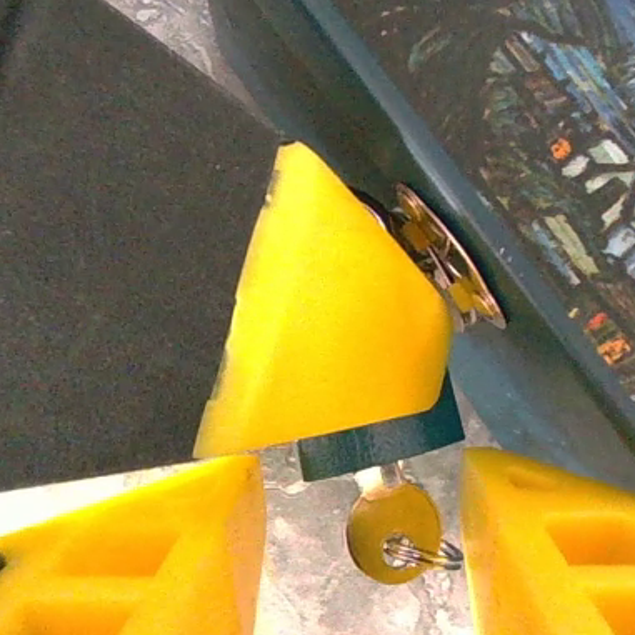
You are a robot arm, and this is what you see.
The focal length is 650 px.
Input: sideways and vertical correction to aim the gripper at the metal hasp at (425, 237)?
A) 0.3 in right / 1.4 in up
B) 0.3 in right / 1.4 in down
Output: A
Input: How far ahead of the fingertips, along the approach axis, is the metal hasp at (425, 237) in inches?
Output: 0.3 in.
